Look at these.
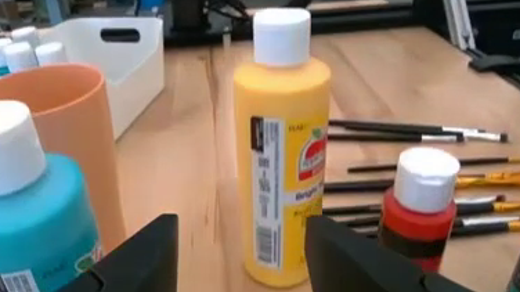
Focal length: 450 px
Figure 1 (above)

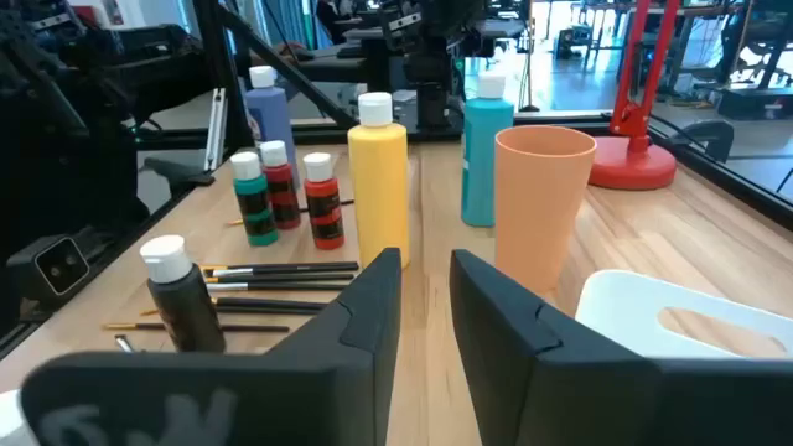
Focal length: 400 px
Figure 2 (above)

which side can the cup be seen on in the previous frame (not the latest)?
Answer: left
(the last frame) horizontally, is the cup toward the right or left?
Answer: right
